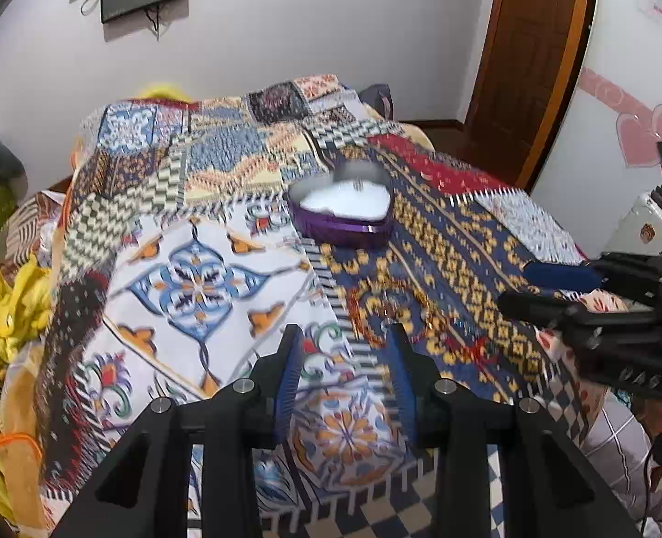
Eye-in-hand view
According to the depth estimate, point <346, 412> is 150mm from the camera.
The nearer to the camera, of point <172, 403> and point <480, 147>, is point <172, 403>.
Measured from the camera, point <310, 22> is 1019mm away.
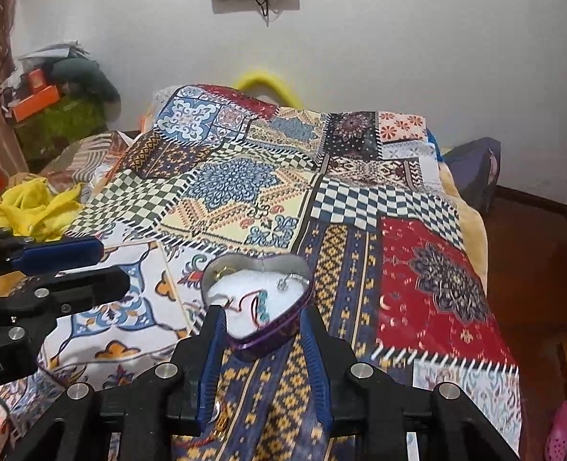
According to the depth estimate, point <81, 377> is 179mm from the camera.
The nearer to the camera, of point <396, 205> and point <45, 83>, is point <396, 205>.
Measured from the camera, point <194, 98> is 657mm away.
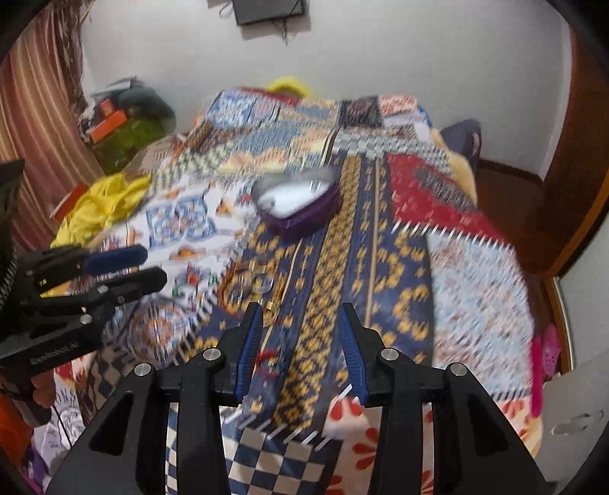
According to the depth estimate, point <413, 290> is 170mm from the camera.
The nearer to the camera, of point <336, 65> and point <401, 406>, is point <401, 406>.
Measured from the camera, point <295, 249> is 228mm away.
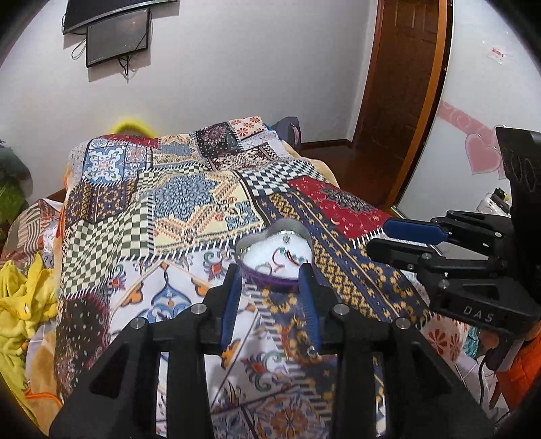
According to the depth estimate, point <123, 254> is 229mm from the camera.
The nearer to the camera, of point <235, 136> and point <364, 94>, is point <235, 136>.
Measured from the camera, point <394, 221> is 156mm away.
